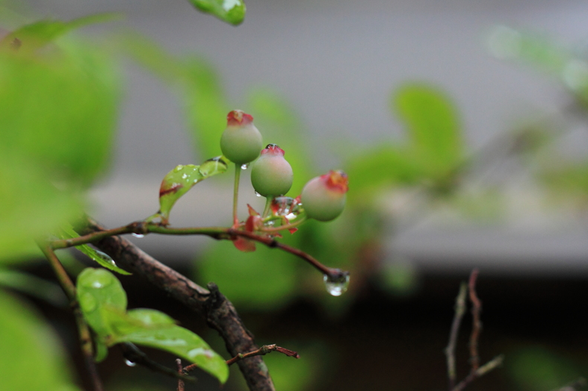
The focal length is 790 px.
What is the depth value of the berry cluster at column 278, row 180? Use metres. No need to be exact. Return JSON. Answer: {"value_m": 0.15}
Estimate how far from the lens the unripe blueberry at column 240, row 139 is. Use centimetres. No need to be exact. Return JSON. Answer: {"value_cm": 15}
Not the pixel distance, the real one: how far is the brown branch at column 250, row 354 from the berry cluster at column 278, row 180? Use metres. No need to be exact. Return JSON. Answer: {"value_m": 0.03}
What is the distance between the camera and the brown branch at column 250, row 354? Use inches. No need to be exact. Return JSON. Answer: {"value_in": 6}
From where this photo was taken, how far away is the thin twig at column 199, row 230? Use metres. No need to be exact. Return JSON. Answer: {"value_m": 0.13}
